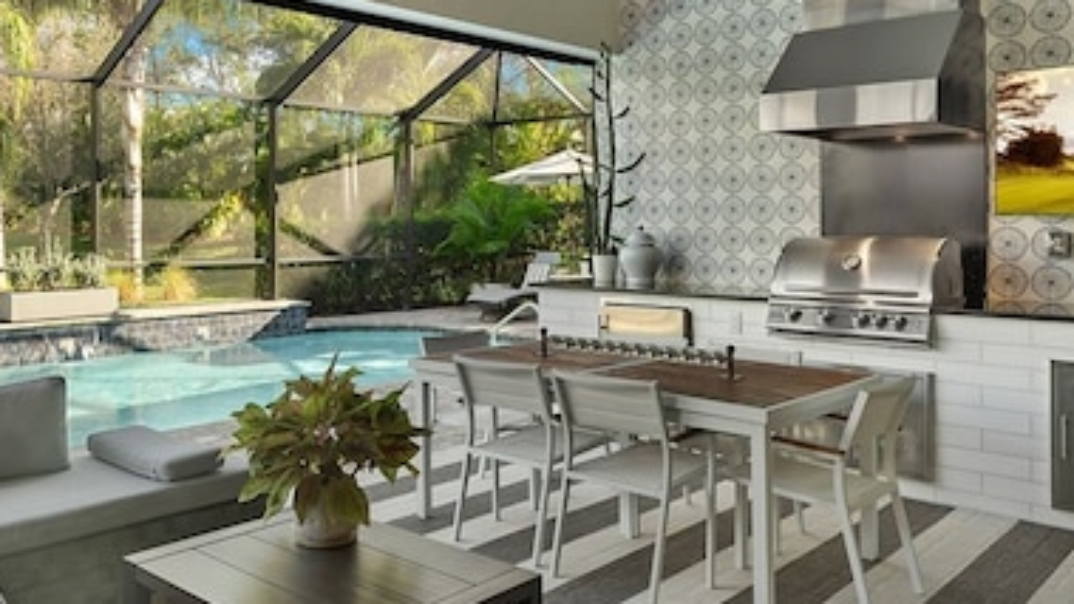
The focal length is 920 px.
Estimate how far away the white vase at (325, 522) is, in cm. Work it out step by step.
Edge pixels: (297, 523), (361, 523)
Physical size ≈ 17.6 cm
Size in the image = 361 − 297 = 64 px
Distance = focal length × physical size / size in the image = 920 × 17.6 / 64 = 253.0 cm
